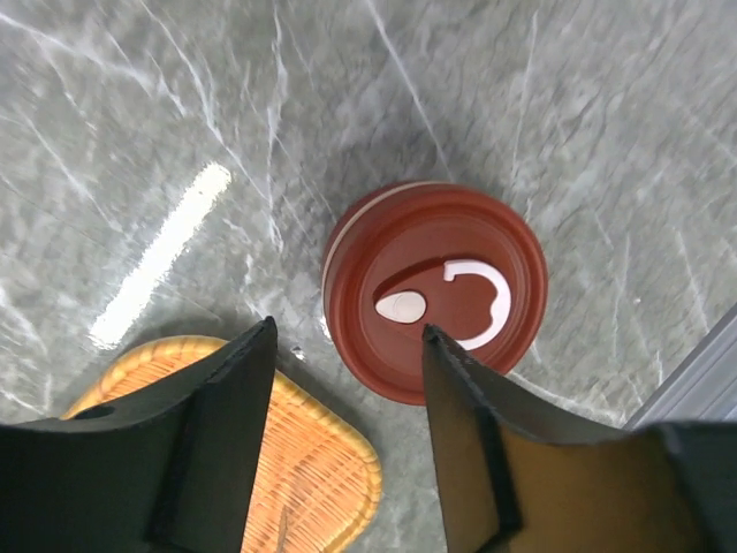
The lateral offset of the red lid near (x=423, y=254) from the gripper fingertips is 0.032m right.
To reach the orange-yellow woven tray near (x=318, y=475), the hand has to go left.
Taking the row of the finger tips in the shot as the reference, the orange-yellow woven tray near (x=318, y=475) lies below it.
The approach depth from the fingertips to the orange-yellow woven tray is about 0.010m.
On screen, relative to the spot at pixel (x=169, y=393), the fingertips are higher.
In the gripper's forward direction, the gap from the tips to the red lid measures 0.066m.
